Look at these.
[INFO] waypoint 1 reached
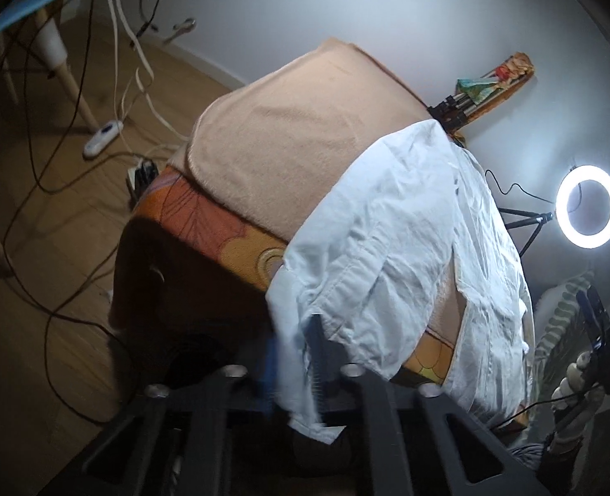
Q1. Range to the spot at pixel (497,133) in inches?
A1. 20 in or so.

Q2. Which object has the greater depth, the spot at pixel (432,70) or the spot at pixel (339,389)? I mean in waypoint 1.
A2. The more distant is the spot at pixel (432,70).

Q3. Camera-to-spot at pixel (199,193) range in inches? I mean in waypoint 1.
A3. 5 in or so.

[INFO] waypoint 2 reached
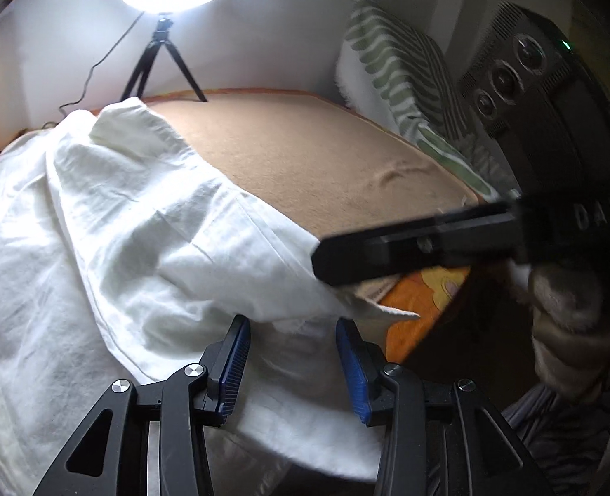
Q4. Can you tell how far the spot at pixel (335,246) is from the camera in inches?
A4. It's 3 in away.

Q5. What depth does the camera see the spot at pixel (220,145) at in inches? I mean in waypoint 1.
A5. About 6 in.

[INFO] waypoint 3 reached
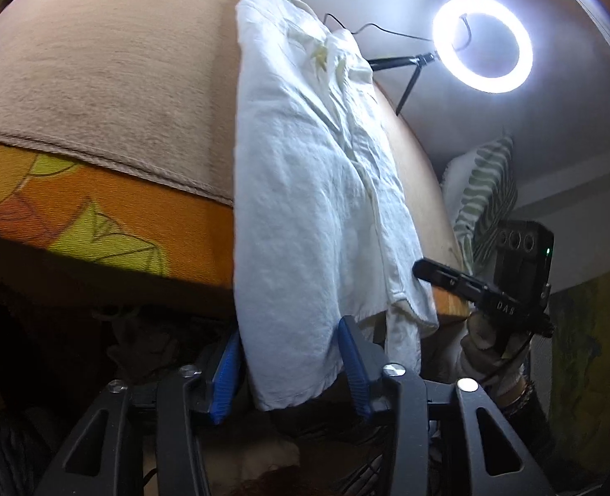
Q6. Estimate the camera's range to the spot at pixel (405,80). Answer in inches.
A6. Somewhere near 23 in.

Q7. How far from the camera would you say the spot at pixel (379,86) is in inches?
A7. It's 22 in away.

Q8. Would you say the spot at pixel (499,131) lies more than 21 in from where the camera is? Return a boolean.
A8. true

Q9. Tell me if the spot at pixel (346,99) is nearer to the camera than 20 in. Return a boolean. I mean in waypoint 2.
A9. false

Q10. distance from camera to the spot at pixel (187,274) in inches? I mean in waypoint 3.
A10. Approximately 3 in.

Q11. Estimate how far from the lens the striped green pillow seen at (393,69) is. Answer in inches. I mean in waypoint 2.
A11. It's 21 in away.

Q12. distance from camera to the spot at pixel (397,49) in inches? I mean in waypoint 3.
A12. Around 19 in.

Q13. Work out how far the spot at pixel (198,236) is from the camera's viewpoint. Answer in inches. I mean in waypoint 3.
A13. 4 in, roughly.

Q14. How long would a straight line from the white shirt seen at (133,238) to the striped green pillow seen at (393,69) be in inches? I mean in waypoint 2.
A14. They're about 28 in apart.

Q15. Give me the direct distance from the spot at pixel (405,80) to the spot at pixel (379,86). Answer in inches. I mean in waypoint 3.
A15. Estimated: 4 in.

